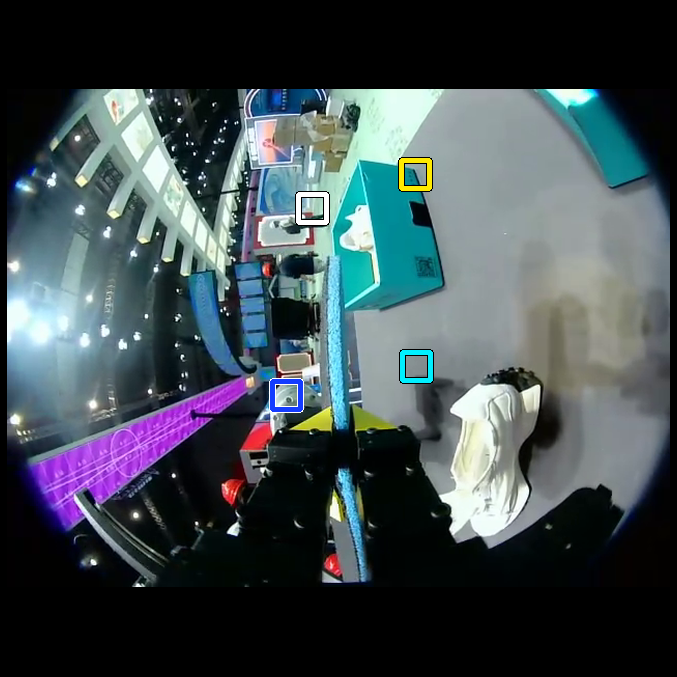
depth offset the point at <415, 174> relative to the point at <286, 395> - 3.6 inches
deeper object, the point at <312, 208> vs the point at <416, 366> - The point at <312, 208>
